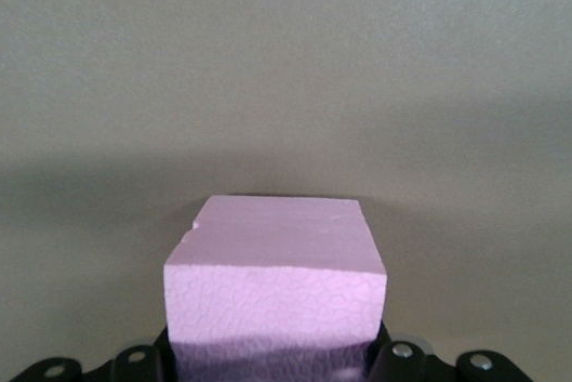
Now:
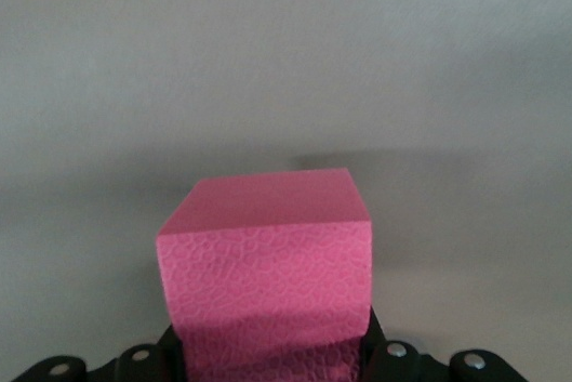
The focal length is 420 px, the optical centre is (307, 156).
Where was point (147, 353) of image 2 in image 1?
on the gripper
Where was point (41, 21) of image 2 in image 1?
out of view
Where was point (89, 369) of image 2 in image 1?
on the gripper
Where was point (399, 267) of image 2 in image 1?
[377, 124]
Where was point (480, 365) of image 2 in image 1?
on the gripper
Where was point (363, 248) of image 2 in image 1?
moved
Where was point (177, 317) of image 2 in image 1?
moved
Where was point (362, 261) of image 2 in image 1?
moved
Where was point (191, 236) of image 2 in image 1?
moved
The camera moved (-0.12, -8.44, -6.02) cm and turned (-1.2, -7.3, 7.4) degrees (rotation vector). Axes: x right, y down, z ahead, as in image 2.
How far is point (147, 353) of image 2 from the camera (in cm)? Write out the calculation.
Same point in image 1: it moves with the camera, so can't triangulate
Depth: about 11.3 cm
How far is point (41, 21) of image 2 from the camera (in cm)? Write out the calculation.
Same point in image 1: out of view, so can't triangulate
Depth: about 22.4 cm
